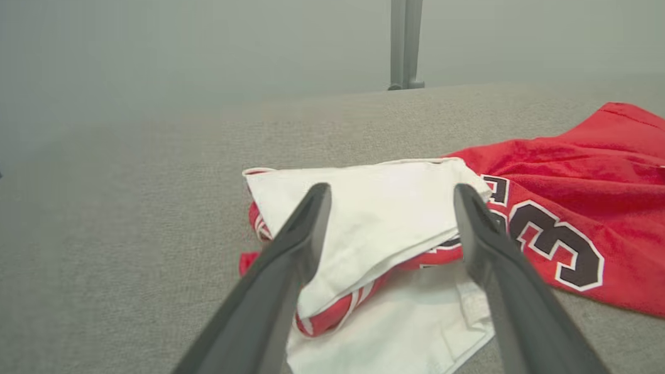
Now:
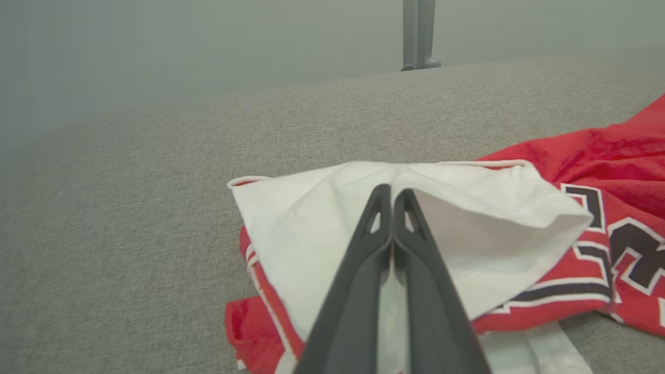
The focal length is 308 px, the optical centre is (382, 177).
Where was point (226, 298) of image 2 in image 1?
[238, 256]
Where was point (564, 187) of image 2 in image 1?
[482, 176]
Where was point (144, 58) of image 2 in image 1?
[155, 69]
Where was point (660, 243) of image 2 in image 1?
[556, 221]
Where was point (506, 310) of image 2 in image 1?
[434, 251]
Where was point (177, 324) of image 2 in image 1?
[200, 274]
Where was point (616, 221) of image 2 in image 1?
[519, 202]
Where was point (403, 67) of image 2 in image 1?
[390, 86]
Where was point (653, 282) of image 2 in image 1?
[553, 250]
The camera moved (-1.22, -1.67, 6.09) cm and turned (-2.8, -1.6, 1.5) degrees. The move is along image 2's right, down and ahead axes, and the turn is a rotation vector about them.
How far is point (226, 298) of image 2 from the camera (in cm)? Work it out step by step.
Same point in image 1: (238, 256)
Lens distortion: small
Without the rotation = (238, 256) rotated by (2.8, 1.6, -1.5) degrees = (252, 243)
Disparity in y = 243 − 298 = -55 px
Pixels from centre = 243 − 177 = 66 px
Depth = (focal length × move down − pixels from centre × move ahead) / disparity = (308 × (-1.67) − 66 × 6.09) / (-55) = (-514.36 − 401.94) / (-55) = -916.3 / (-55) = 16.7 cm
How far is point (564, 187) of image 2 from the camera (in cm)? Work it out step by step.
Same point in image 1: (482, 176)
Lens distortion: small
Without the rotation = (482, 176) rotated by (2.8, 1.6, -1.5) degrees = (492, 158)
Disparity in x = 492 − 564 = -72 px
Pixels from centre = 492 − 382 = 110 px
Depth = (focal length × move right − pixels from centre × move ahead) / disparity = (308 × (-1.22) − 110 × 6.09) / (-72) = (-375.76 − 669.9) / (-72) = -1045.66 / (-72) = 14.5 cm
